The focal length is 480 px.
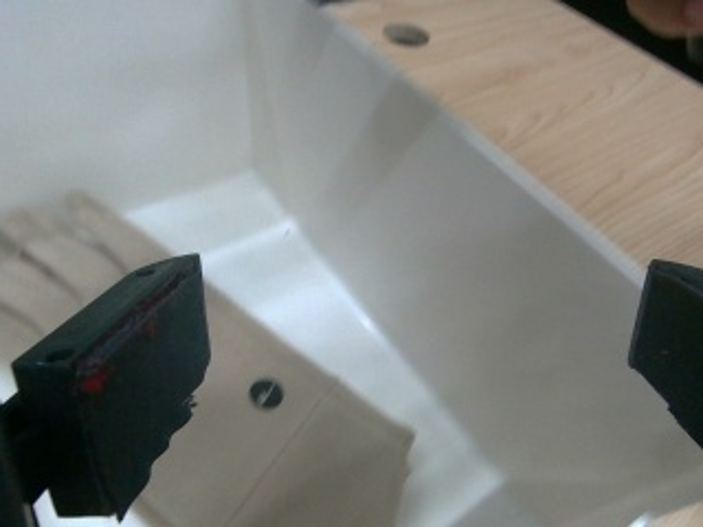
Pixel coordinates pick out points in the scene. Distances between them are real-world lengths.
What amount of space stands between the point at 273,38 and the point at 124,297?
207mm

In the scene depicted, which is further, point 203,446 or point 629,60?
point 629,60

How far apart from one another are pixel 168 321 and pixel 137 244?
0.175 metres

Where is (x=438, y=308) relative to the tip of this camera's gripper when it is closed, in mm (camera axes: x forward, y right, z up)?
(106, 25, -13)

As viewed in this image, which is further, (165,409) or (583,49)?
(583,49)

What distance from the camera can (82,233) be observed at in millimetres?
238

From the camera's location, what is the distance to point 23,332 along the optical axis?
21.3 cm

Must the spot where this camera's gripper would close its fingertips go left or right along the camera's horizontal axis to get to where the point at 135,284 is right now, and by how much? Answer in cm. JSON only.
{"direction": "left", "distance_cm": 5.3}

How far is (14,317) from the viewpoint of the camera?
0.707ft

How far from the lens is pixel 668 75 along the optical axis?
50.6 centimetres

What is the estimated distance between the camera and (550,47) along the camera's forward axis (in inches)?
20.35

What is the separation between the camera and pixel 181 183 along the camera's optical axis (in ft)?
0.995

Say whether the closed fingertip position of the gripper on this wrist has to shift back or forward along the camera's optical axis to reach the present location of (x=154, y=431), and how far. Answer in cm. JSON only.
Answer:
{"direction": "back", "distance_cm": 3.6}

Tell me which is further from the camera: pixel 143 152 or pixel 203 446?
pixel 143 152

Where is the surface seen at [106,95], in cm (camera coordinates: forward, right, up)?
(24.3, -12.2, 8.4)

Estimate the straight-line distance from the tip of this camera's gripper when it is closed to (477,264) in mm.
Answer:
86

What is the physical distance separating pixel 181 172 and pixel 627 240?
0.311m

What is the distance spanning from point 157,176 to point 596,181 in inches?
12.90

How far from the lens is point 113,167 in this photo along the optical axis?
0.272m

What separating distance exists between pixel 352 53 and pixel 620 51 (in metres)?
0.474

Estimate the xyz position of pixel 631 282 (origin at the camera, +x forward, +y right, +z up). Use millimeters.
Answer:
(139, 85, -6)

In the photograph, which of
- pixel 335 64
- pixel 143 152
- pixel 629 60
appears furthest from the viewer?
pixel 629 60

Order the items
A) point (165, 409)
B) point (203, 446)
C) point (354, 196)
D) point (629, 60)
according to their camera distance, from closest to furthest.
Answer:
1. point (165, 409)
2. point (203, 446)
3. point (354, 196)
4. point (629, 60)

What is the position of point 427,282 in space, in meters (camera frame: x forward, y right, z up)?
(0.220, 0.035, -0.009)

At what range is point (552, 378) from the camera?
17.9 cm

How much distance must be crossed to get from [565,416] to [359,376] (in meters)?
0.102

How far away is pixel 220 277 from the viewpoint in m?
0.276
